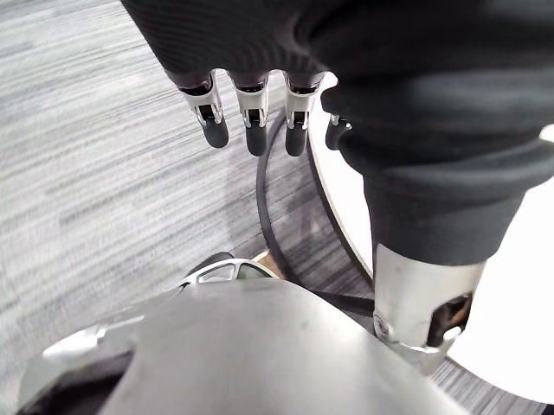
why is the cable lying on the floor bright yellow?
the cable on the floor isn't yellow, it's dark.

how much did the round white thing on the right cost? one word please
unknown

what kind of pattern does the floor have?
streaky grey lines

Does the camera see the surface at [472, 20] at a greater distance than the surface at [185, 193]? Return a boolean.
False

